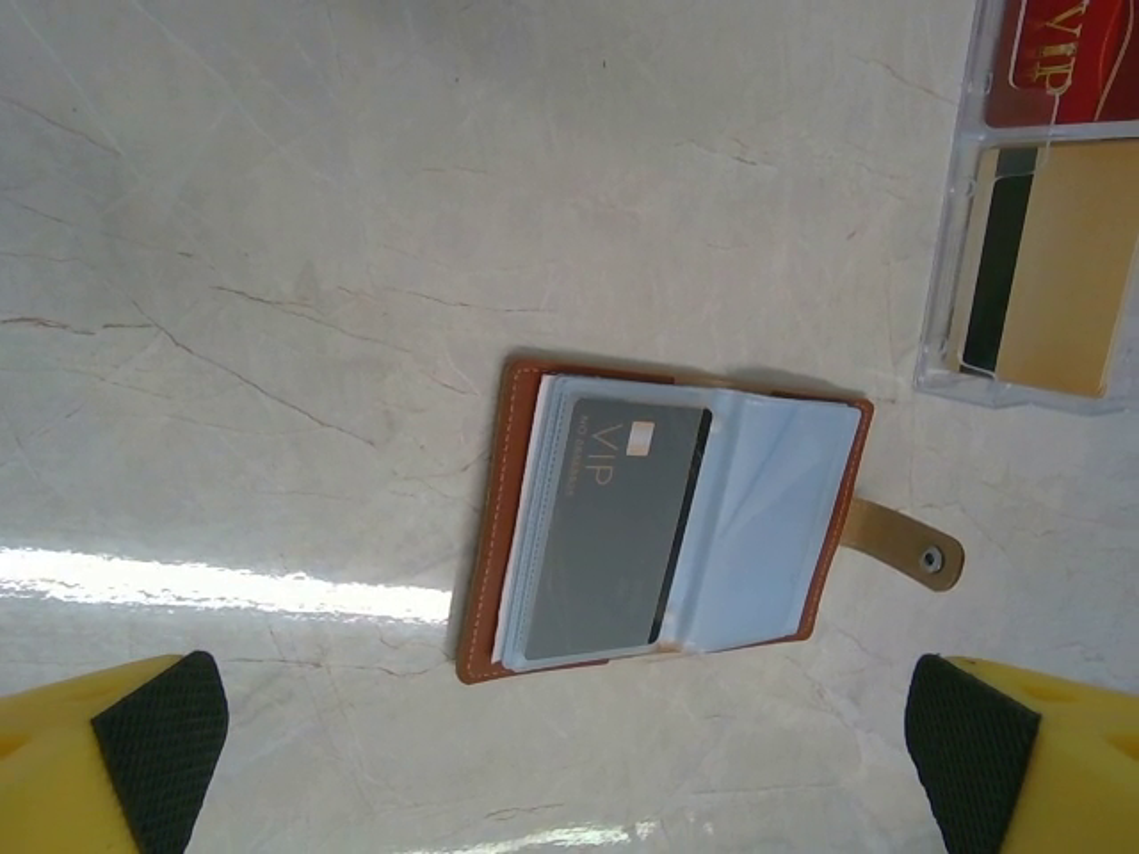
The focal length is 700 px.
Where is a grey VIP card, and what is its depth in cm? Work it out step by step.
Pixel: (614, 525)
Opposite edges: (591, 652), (644, 405)
Apparent span = √((644 - 591)² + (652 - 405)²) = 253 px
Actual span ≈ 8.5 cm
Distance from the camera = focal length · actual span / apparent span = 700 · 8.5 / 253 = 23.5 cm
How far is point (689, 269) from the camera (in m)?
0.221
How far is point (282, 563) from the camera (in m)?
0.187
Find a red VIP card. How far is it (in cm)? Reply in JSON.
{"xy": [1068, 54], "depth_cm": 23.5}
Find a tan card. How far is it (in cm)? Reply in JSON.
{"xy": [1068, 267], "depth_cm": 24.6}
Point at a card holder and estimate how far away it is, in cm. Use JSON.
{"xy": [668, 516], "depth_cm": 23.2}
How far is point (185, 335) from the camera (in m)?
0.161
